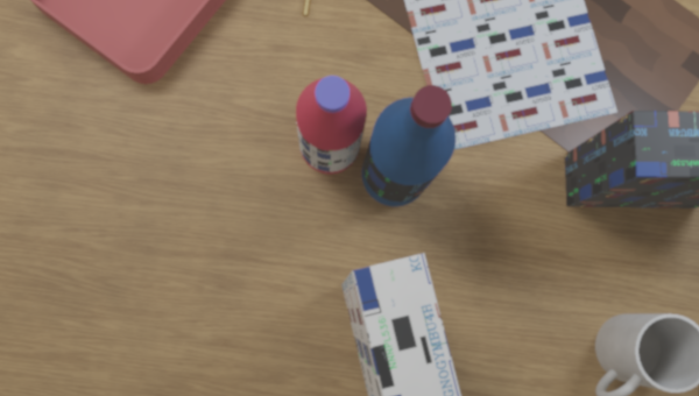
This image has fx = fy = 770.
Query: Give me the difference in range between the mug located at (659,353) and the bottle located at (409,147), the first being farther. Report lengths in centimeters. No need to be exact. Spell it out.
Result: Twenty-one centimetres.
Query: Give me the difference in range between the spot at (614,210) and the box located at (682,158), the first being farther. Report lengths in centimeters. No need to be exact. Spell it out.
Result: Twenty centimetres.
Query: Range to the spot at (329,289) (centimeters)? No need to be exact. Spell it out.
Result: Eighty-six centimetres.
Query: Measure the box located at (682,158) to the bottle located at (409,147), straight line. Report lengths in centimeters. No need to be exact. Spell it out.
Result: Twenty-five centimetres.
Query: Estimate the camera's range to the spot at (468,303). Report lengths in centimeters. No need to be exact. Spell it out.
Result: Eighty-six centimetres.
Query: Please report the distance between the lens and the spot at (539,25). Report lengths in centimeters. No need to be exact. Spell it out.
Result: Ninety-one centimetres.
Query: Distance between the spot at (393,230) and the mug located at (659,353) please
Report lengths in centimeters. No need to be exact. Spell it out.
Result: Thirty-two centimetres.
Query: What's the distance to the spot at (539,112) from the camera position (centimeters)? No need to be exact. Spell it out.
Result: Ninety centimetres.
